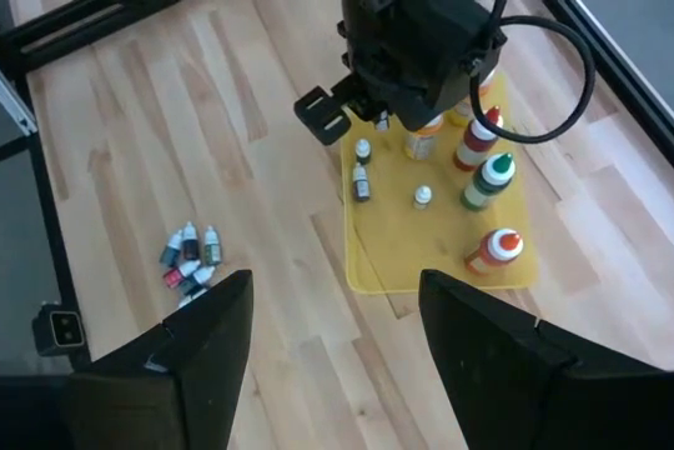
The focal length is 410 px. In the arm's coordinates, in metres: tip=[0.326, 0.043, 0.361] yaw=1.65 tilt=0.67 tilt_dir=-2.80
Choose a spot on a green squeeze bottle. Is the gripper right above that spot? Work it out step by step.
Green squeeze bottle: at (492, 181)
Spot straight below the gripper: (382, 330)
Offset right in the image ≈ 0.116 m
Offset up in the image ≈ 0.139 m
Image right, in the arm's axes = (cos(yaw), sin(yaw)) = (cos(1.65), sin(1.65)) = (-0.079, 0.997)
Image up, in the arm's axes = (-sin(yaw), cos(yaw)) = (-0.997, -0.079)
Move = offset right * image right + offset up * image up = 0.116 * (-0.079, 0.997) + 0.139 * (-0.997, -0.079) = (-0.148, 0.105) m
Target = tip + move = (0.326, 0.043) + (-0.148, 0.105) = (0.178, 0.148) m
Distance to move = sqrt((-0.148)^2 + 0.105^2) = 0.181 m
Lined up (within 0.02 m)? 0.181 >= 0.02, so no
